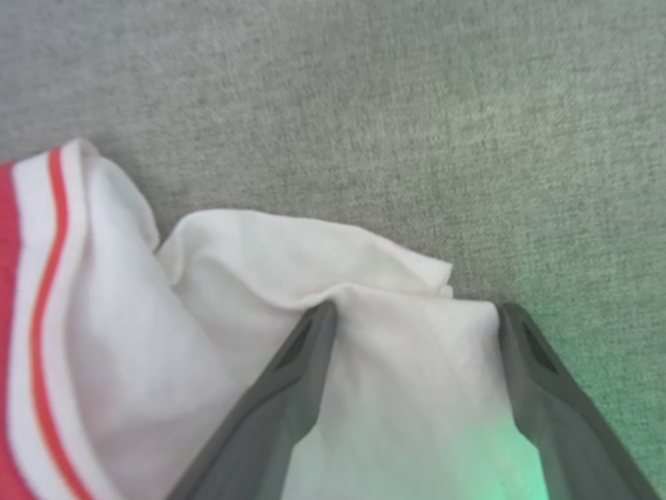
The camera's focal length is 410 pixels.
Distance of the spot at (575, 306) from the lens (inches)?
About 3 in.
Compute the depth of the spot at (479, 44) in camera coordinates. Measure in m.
About 0.09 m.
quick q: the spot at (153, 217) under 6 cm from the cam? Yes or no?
No.
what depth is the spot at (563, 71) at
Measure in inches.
About 3 in.
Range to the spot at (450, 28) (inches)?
About 4 in.
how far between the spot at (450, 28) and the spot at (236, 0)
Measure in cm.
About 5 cm.
